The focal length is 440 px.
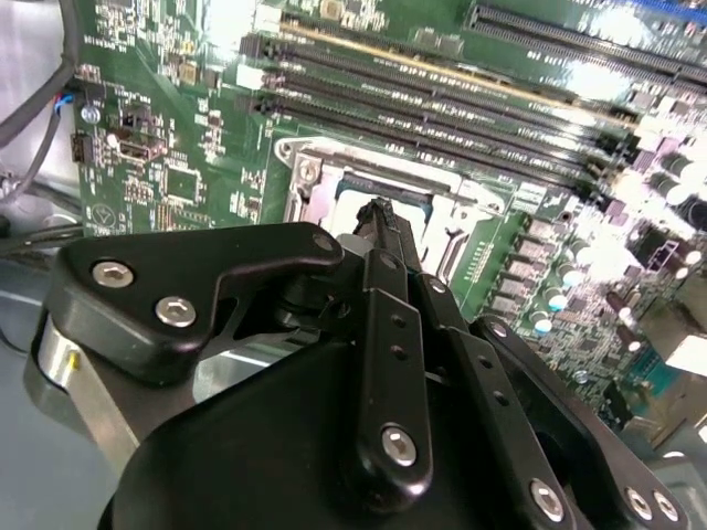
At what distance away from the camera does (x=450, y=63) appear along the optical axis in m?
0.17

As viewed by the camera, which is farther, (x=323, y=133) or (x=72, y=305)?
(x=323, y=133)

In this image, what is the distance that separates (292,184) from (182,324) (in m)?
0.13

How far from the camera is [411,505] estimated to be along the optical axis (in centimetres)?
6.2

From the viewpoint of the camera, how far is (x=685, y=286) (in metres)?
0.20

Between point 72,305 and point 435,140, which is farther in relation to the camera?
point 435,140

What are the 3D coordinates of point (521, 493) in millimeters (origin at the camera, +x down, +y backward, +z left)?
(35, -65, -26)

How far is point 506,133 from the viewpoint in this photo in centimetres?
17.6

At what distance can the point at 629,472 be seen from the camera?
0.289 ft

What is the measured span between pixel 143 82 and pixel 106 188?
2.28 inches

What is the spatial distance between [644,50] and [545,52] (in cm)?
3.3

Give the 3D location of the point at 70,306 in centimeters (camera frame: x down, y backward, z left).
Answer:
(0.7, -6.9, 4.5)

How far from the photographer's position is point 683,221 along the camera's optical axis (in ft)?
0.62

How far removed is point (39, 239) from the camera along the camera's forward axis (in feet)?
0.79

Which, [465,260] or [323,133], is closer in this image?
[323,133]

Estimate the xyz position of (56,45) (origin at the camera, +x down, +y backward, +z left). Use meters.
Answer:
(-0.096, -0.193, 0.132)

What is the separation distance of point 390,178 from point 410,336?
0.11 m

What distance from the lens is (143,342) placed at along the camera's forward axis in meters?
0.07

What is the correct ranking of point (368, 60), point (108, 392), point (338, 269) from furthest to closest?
1. point (368, 60)
2. point (338, 269)
3. point (108, 392)

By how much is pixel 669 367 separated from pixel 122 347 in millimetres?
244

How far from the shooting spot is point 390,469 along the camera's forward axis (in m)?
0.06

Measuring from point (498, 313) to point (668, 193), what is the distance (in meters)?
0.09

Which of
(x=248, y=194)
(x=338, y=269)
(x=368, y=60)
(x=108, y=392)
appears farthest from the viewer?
(x=248, y=194)
